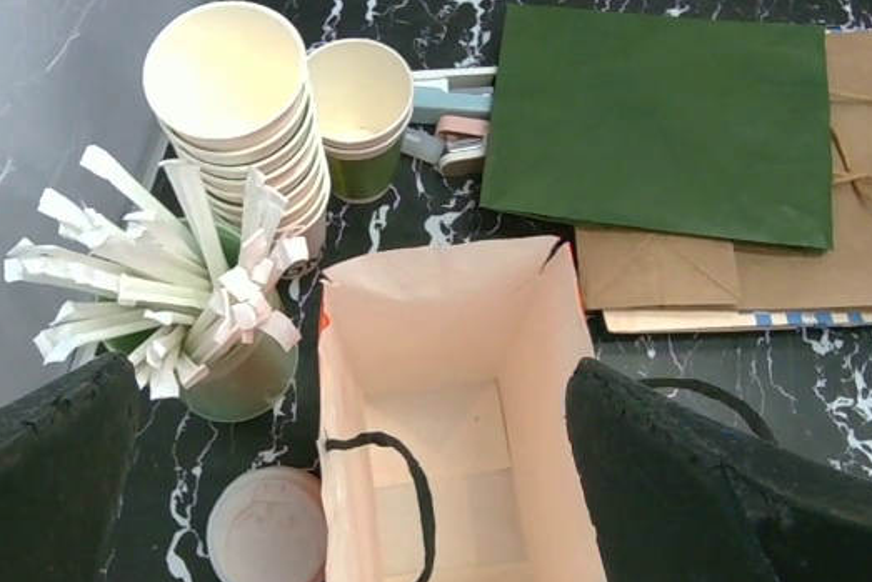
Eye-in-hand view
For the green sheet, the width is 26.3 centimetres.
